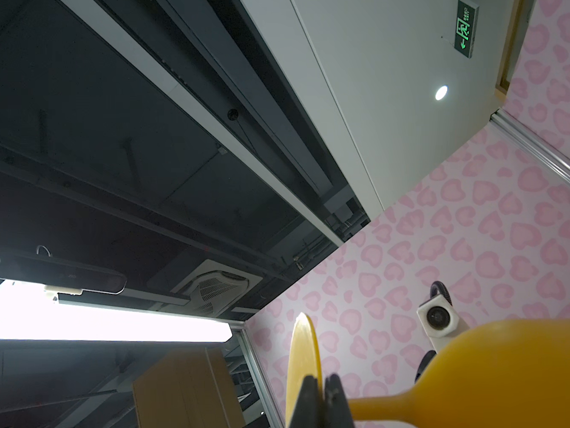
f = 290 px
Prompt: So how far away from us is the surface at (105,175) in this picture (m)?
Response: about 2.49 m

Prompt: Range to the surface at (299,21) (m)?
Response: about 1.52 m

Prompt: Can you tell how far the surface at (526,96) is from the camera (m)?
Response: about 0.69 m

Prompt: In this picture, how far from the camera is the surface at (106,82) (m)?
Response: about 2.06 m

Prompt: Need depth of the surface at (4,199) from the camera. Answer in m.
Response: about 2.08 m

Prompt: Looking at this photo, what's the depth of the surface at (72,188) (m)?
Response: about 2.04 m

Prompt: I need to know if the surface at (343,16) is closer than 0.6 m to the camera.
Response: nope

